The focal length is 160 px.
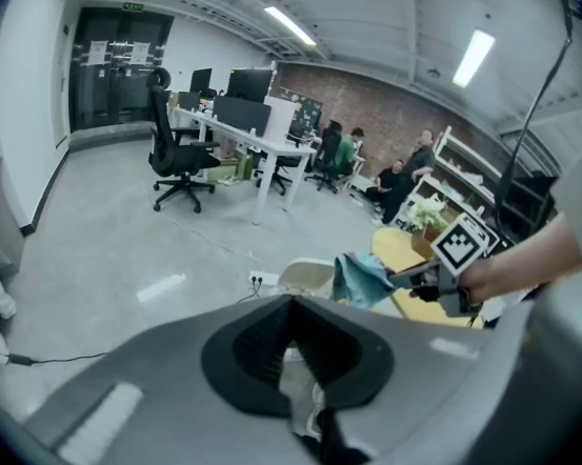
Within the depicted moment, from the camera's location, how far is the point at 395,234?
649 millimetres

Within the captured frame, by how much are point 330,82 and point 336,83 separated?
14.4 centimetres

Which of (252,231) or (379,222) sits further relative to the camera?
(379,222)

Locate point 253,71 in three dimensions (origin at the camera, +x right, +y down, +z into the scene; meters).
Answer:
(-0.315, -1.337, 0.909)

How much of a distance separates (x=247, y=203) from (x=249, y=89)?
113.3 centimetres

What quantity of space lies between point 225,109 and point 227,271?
138.8cm

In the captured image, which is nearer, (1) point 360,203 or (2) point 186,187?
(2) point 186,187

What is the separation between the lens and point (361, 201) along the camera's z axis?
3.069m

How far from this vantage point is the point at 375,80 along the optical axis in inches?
90.14

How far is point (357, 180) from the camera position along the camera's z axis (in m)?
3.397

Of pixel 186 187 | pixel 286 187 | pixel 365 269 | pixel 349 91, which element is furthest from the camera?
pixel 349 91

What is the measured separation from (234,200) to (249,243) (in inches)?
25.44

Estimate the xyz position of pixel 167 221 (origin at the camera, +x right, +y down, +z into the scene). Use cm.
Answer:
(-104.0, -7.3, 113.6)

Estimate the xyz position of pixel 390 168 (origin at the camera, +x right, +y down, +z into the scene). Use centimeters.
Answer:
(208.1, -127.6, 280.3)

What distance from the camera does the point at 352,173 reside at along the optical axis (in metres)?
2.663

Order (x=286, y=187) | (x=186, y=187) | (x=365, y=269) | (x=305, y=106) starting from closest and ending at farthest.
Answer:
(x=365, y=269), (x=305, y=106), (x=186, y=187), (x=286, y=187)

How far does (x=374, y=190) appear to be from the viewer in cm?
309.6

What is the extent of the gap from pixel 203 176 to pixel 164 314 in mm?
1662

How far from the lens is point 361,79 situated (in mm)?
2421

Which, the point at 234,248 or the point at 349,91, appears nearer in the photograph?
the point at 234,248

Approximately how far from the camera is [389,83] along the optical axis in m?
2.115

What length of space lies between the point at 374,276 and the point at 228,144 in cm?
200.7

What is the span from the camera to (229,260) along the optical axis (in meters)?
1.112
